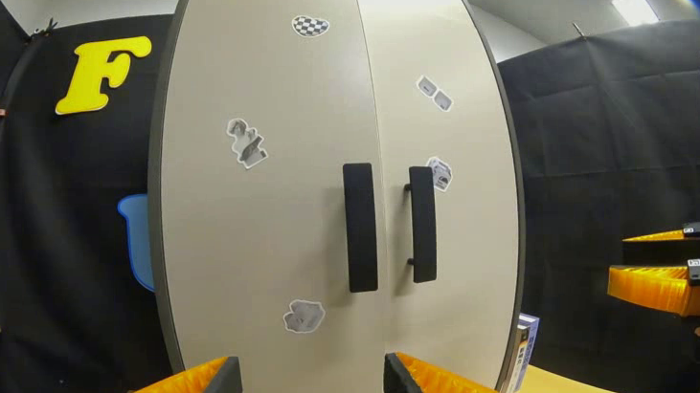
the spot at (521, 372) depth = 53.8 centimetres.
sensor-to-spot at (111, 97) distance = 65.4 centimetres.
the spot at (550, 232) distance to camera = 114.1 centimetres.
closest between the spot at (527, 118) and the spot at (522, 220) = The spot at (522, 220).
the spot at (144, 216) to the spot at (111, 97) straight line = 43.1 centimetres.
the spot at (575, 216) depth beyond the spot at (144, 216) = 36.8 centimetres.
the spot at (522, 220) distance from the spot at (527, 118) = 113.1 centimetres.
